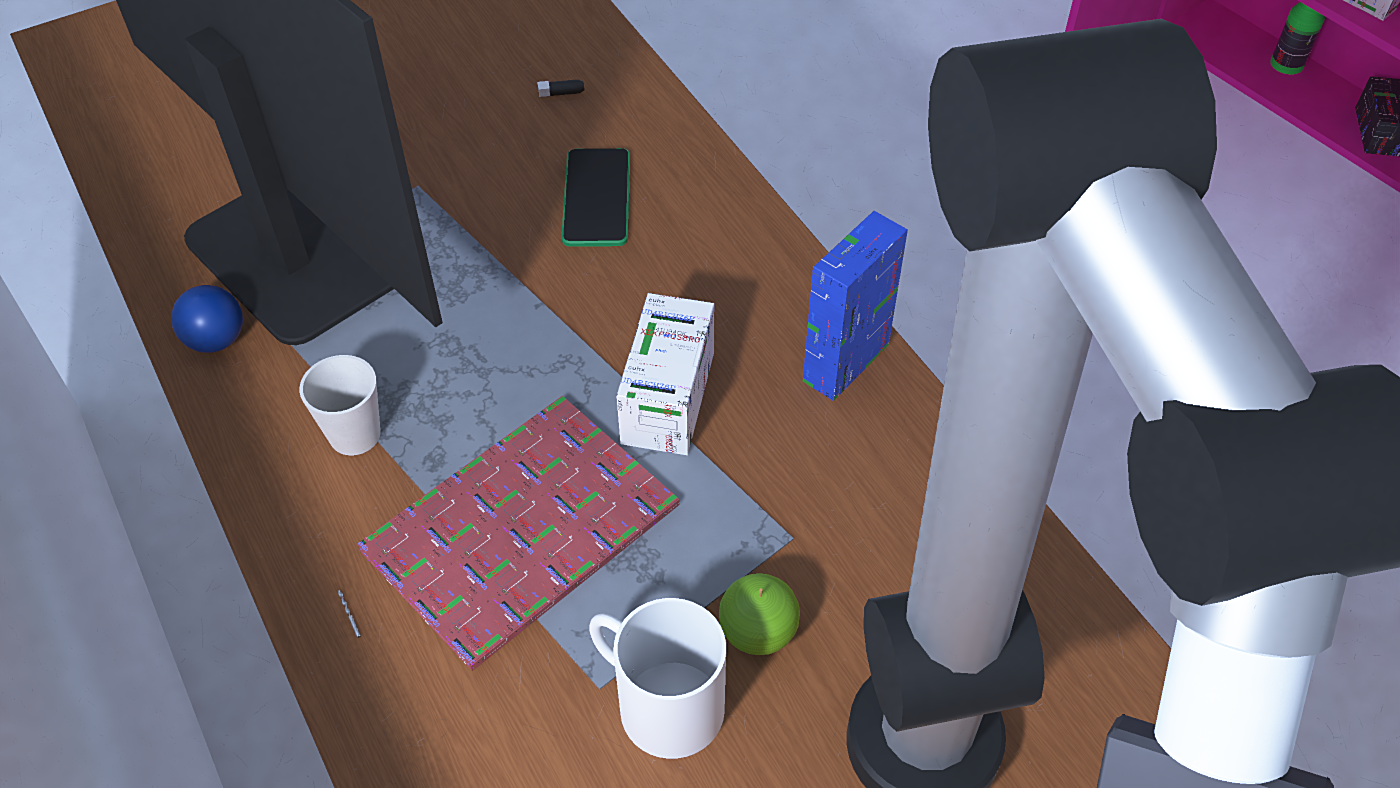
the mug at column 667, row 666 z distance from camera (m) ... 1.18
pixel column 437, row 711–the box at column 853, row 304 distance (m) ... 0.51
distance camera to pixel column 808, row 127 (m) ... 2.57
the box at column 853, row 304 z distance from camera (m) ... 1.25
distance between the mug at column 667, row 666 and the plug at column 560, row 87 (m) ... 0.74
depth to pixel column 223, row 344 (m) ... 1.36
